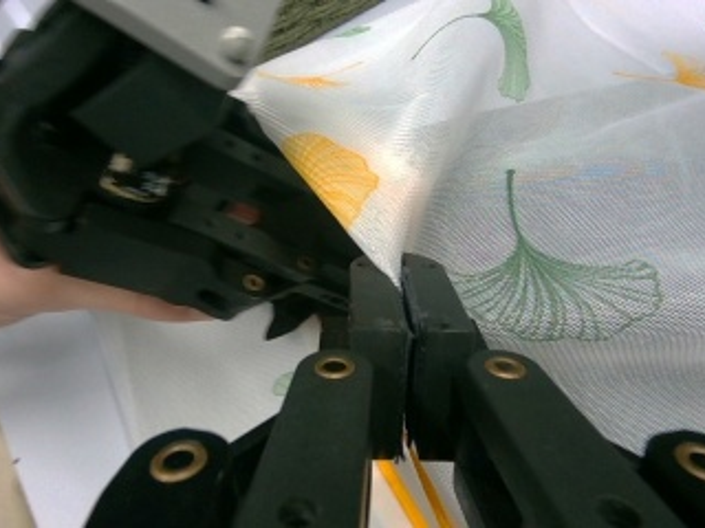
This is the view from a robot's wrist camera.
**Question:** I need the depth offset of the spot at pixel (263, 148) relative to the spot at pixel (38, 56), please.
**Answer:** That's about 5.4 cm.

**Question:** What depth does the camera see the spot at pixel (699, 350) at?
**Answer:** Looks like 19.6 cm.

**Question:** The spot at pixel (47, 467) or the spot at pixel (146, 212), farther from camera?
**Answer:** Looks like the spot at pixel (47, 467).

**Question:** Depth of the spot at pixel (29, 416) from the viewer?
**Answer:** The spot at pixel (29, 416) sits about 21.8 cm away.

**Question:** I need the actual distance from the spot at pixel (38, 56) to the spot at pixel (219, 247), not the on-screen one.
**Answer:** About 7.1 cm.

